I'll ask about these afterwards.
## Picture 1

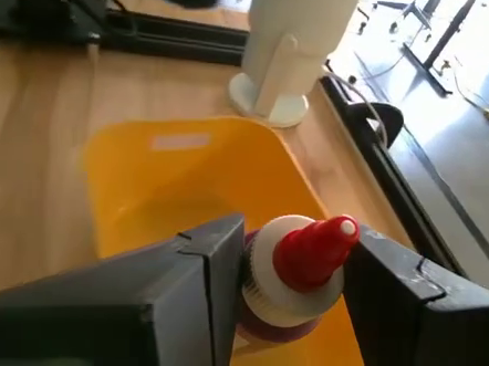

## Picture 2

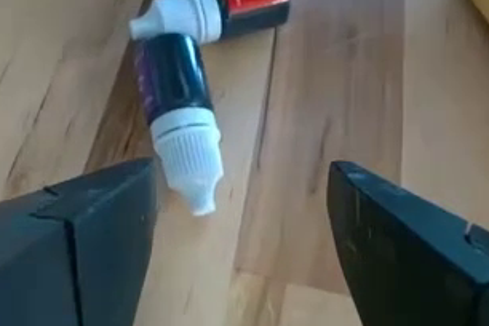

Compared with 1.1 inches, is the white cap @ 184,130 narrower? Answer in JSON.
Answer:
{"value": true}
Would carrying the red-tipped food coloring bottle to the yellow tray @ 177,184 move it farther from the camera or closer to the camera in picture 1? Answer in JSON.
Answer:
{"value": "farther"}
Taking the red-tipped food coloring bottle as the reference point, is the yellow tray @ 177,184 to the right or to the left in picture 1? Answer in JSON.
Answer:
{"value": "left"}
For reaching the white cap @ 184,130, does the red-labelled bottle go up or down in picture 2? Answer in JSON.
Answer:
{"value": "down"}
